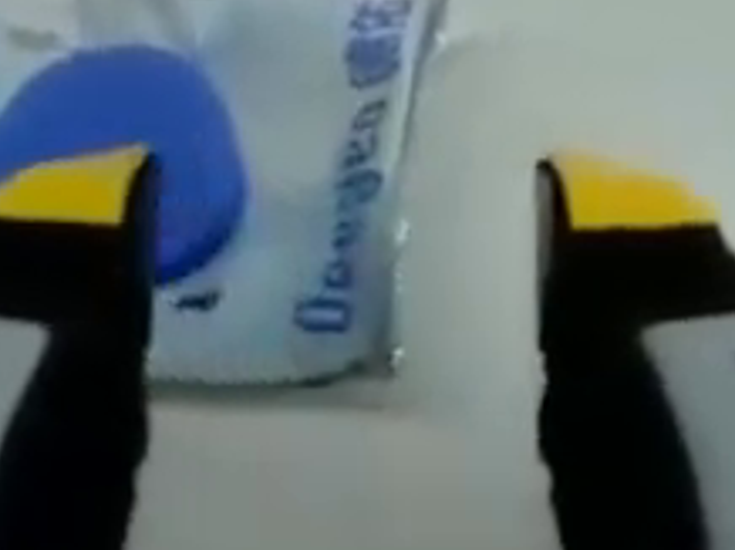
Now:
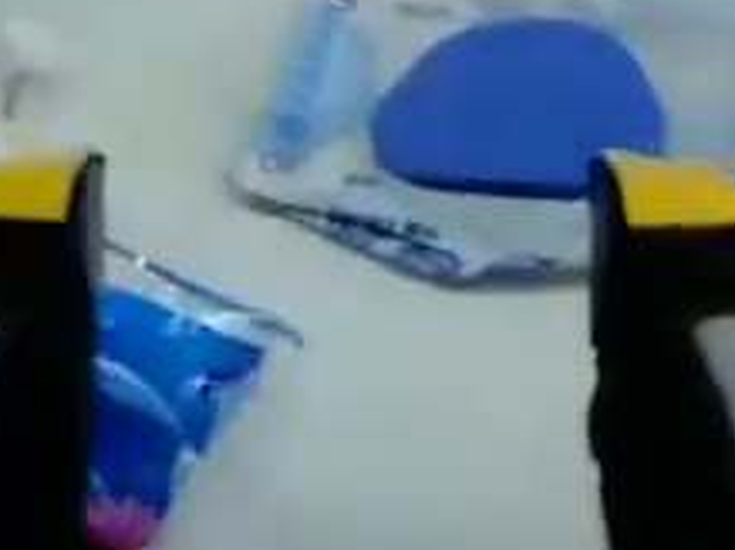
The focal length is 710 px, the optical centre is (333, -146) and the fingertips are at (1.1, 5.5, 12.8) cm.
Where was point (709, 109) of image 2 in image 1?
[289, 176]
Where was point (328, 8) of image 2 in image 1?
out of view
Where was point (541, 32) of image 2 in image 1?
[124, 62]
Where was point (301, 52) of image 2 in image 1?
out of view
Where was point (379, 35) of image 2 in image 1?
out of view
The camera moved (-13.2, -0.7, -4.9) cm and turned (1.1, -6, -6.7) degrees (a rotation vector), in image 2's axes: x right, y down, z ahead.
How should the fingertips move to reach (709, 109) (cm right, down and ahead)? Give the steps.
Same point in image 1: (289, 176)
Lens distortion: too large to triangulate
Depth by eye ≈ 20.7 cm
Right of the camera ≈ 12.9 cm
Down from the camera ≈ 8.7 cm
From the fingertips = (right, down, depth) − fingertips = (12.9, 8.7, 20.7) − (1.1, 5.5, 12.8) = (11.8, 3.2, 7.9) cm
Between the fingers? no
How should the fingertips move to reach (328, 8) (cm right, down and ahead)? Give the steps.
Same point in image 1: out of view, so can't triangulate
Depth by eye ≈ 30.7 cm
Right of the camera = (x − centre x) × depth ÷ focal length = (328 − 333) × 30.7 ÷ 710 = -0.2 cm
Down from the camera = (y − centre y) × depth ÷ focal length = (8 − (-146)) × 30.7 ÷ 710 = 6.7 cm
From the fingertips = (right, down, depth) − fingertips = (-0.2, 6.7, 30.7) − (1.1, 5.5, 12.8) = (-1.3, 1.2, 17.9) cm
Between the fingers? no
